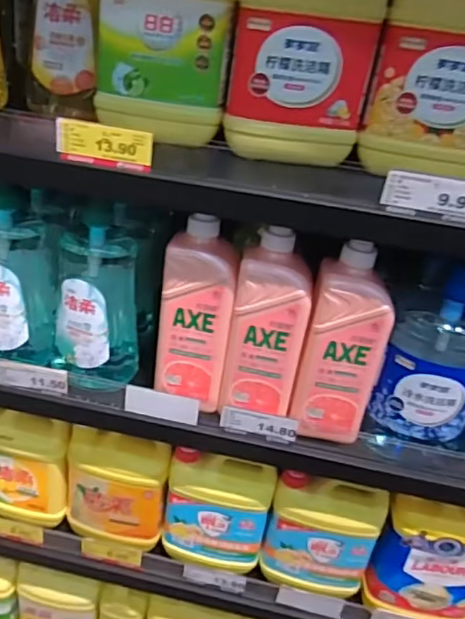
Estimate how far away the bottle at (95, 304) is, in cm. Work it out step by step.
Opposite edges: (103, 207), (94, 377)
Real size ≈ 21.0 cm
Size in pixels = sqrt((103 - 94)^2 + (377 - 207)^2) = 170 px
Focal length ≈ 570 px
Distance = focal length * real size / size in pixels = 570 * 21.0 / 170 = 70.4 cm
